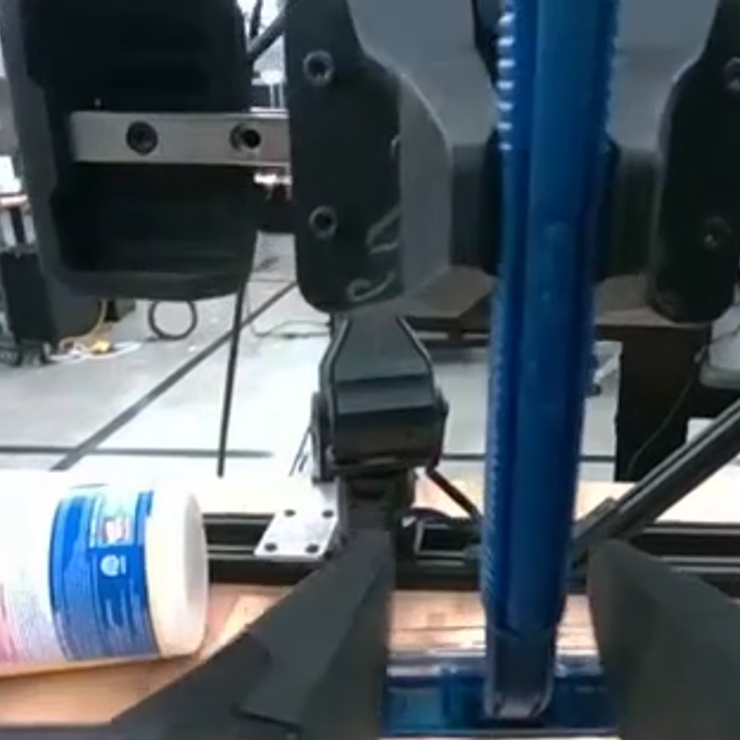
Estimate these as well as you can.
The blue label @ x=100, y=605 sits 41.5 centimetres from the camera.
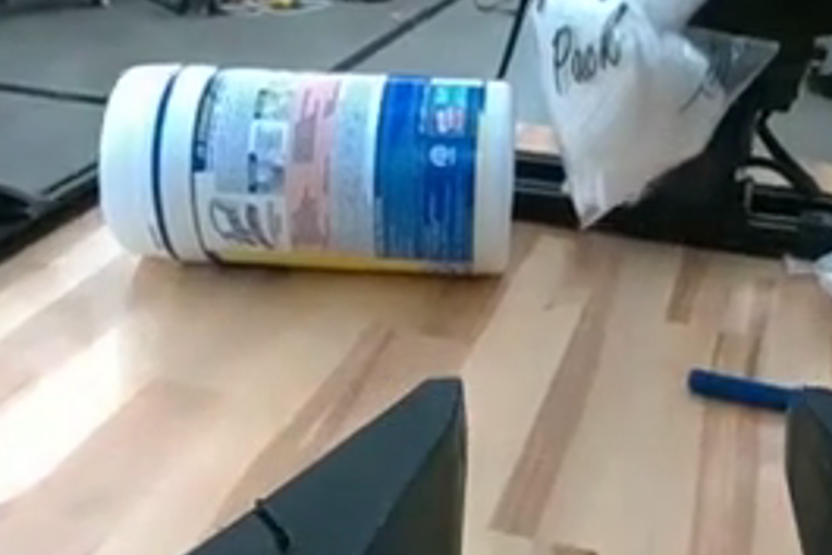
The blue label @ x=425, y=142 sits 51.5 centimetres from the camera.
